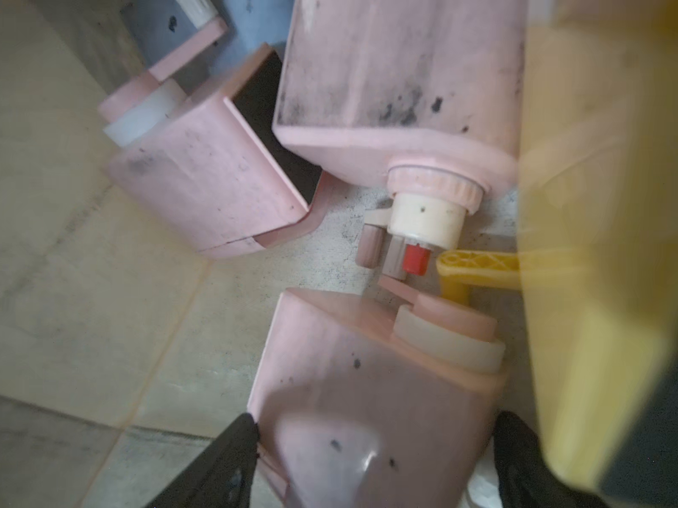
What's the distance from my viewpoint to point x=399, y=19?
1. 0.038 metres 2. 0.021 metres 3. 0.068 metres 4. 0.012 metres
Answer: 3.
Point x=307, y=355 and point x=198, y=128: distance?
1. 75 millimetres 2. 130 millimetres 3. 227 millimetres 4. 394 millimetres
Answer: 1.
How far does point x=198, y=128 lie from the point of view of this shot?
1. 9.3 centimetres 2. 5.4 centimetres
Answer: 1.
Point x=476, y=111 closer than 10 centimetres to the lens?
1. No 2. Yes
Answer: 2.
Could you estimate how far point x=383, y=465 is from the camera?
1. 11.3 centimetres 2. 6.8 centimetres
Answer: 2.
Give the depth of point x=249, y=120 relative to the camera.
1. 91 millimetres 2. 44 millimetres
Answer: 1.
